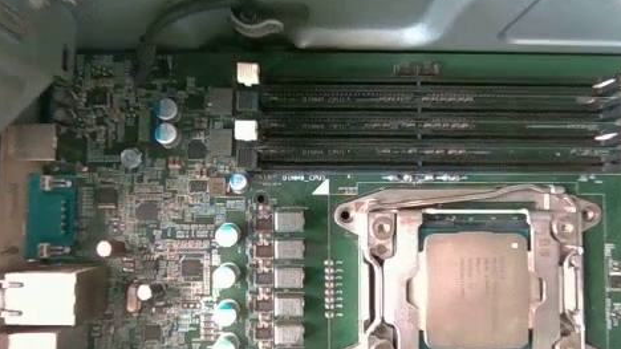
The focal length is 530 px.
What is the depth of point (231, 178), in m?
0.191
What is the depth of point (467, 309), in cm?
19.2
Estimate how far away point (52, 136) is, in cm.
17.5
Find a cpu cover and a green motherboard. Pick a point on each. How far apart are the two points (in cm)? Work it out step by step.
Cpu cover: at (575, 263), depth ≈ 19.5 cm
Green motherboard: at (158, 263), depth ≈ 19.7 cm
Gap in the image plane ≈ 15.6 cm
Depth gap = 19.7 - 19.5 = 0.2 cm
Straight-line distance = sqrt(gap in the image plane^2 + depth gap^2) = sqrt(15.6^2 + 0.2^2) = 15.6 cm
